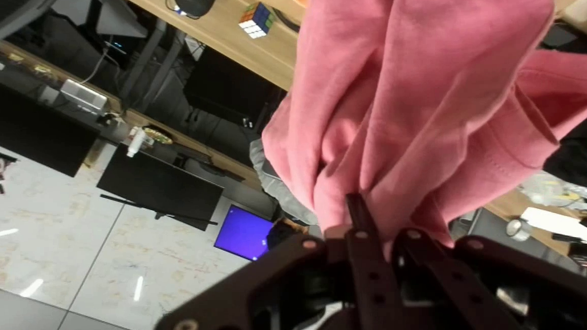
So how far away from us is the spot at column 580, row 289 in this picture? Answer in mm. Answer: 98 mm or so.
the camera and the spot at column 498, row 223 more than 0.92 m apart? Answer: Yes.
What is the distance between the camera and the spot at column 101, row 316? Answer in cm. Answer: The depth is 296.8 cm.
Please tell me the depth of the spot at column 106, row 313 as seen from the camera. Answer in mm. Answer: 2986 mm.
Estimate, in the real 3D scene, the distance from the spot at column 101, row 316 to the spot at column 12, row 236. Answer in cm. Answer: Around 89.2 cm, point to point.
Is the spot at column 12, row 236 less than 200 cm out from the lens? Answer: No.
